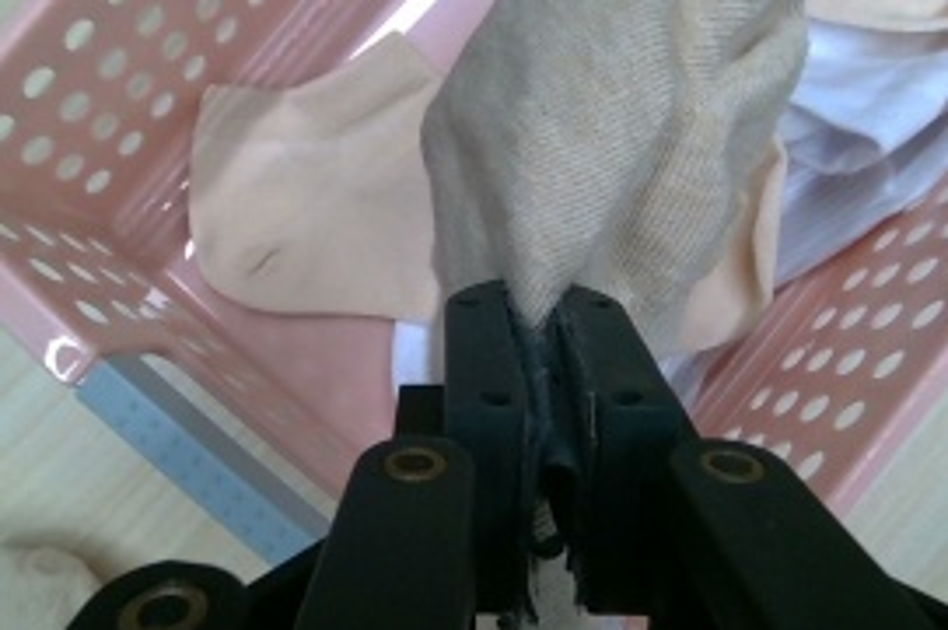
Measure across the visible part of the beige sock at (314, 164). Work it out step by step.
Real span: about 7.3 cm
Endpoints: (314, 82), (314, 313)
Span in pixels = 313 - 82 = 231 px
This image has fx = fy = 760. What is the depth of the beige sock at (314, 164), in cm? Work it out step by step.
Depth = focal length * real span / span in pixels = 760 * 7.3 / 231 = 24.0 cm
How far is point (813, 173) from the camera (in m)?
0.226
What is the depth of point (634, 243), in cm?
12.8
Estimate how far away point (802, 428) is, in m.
0.189
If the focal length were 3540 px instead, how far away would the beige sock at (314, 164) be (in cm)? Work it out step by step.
Depth = focal length * real span / span in pixels = 3540 * 7.3 / 231 = 111.9 cm
